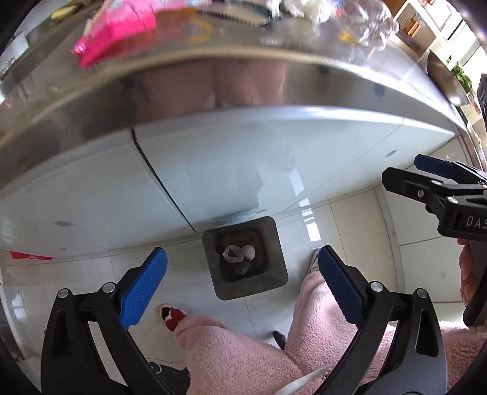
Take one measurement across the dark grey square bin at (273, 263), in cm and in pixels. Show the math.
True size: about 19.6 cm
Opposite edges: (208, 267), (281, 249)
Apparent size = sqrt((281 - 208)^2 + (267 - 249)^2) = 75 px
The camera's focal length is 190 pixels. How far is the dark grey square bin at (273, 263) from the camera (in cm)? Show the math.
Depth = focal length * true size / apparent size = 190 * 19.6 / 75 = 49.7 cm
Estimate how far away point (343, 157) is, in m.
0.31
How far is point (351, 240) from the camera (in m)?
0.91
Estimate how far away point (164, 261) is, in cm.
10.6
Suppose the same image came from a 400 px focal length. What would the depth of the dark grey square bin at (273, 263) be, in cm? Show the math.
Depth = focal length * true size / apparent size = 400 * 19.6 / 75 = 104.5 cm
